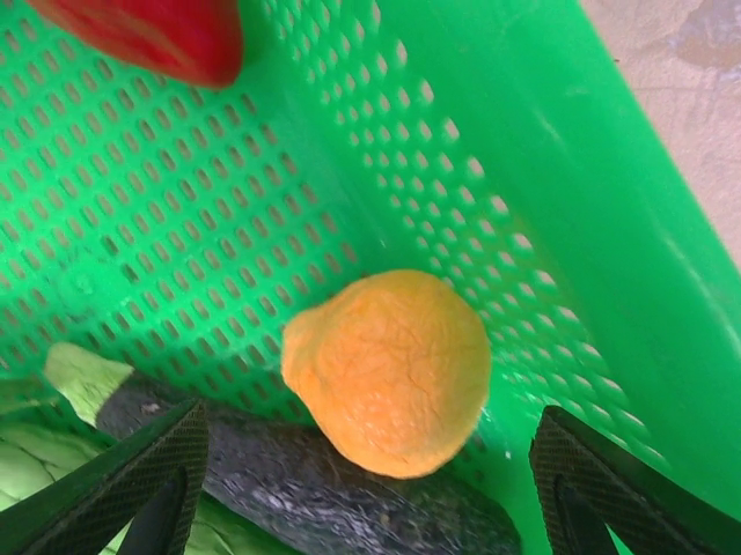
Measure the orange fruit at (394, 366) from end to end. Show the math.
True size ≈ 5.0 cm
Edges: (339, 294), (459, 451)
Size in pixels = sqrt((459 - 339)^2 + (451 - 294)^2) = 198 px
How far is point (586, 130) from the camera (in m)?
0.06
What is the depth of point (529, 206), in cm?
7.0
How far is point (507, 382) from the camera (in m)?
0.14
